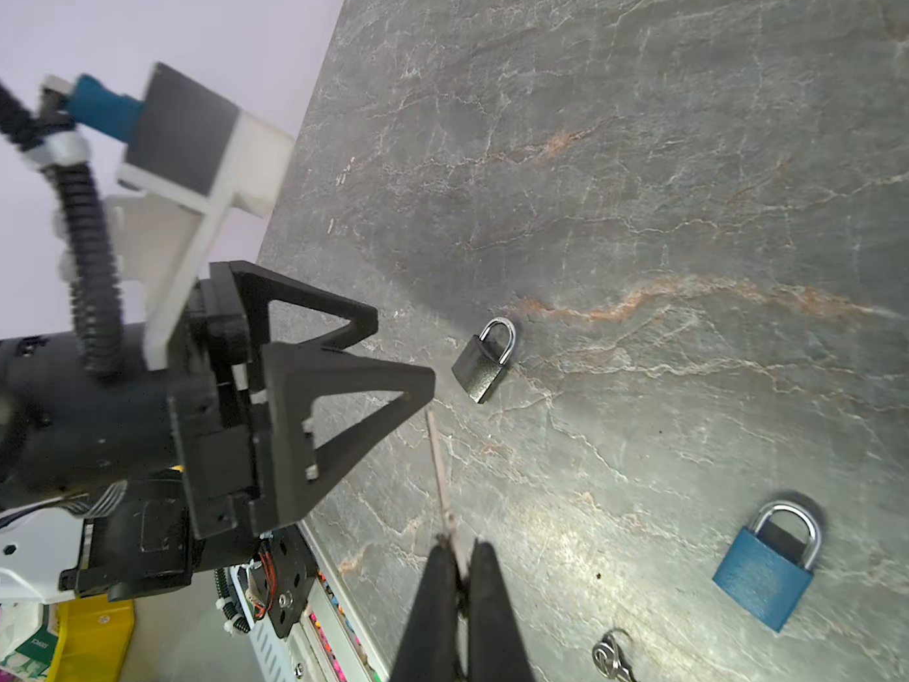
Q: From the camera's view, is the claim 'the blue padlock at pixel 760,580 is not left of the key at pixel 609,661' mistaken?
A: no
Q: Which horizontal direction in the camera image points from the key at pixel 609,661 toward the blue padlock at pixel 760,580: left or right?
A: right
